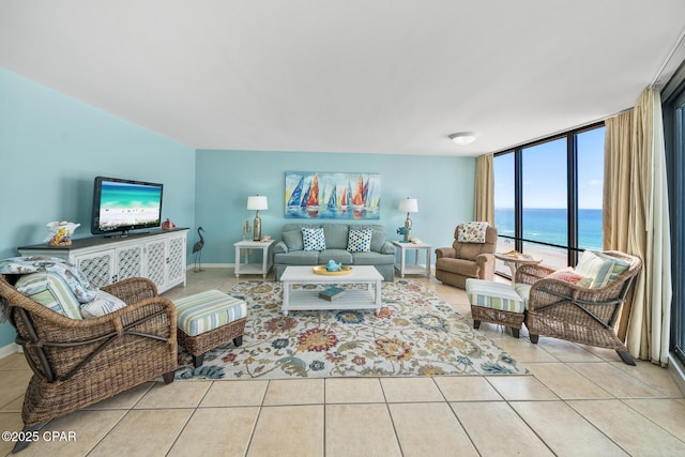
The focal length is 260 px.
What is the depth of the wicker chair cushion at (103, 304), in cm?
162.3
